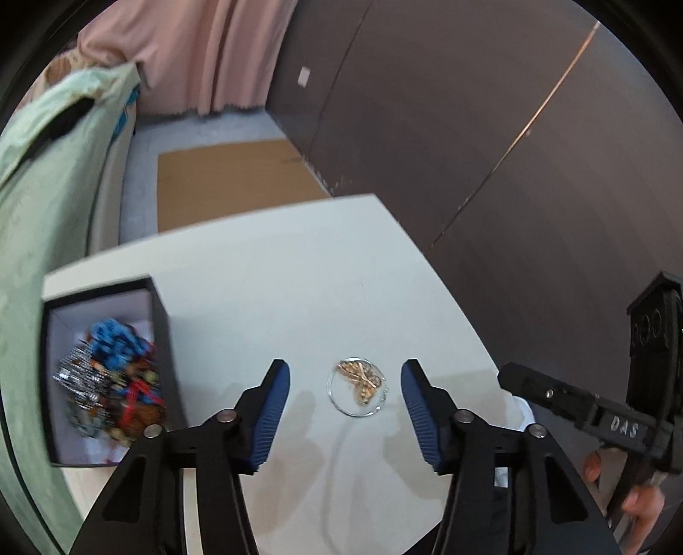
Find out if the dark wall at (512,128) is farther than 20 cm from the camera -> Yes.
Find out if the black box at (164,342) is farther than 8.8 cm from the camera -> Yes.
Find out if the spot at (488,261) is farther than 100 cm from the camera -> No.
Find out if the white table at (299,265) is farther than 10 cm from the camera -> Yes.
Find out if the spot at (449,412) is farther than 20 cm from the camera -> No.
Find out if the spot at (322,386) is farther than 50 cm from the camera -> No.
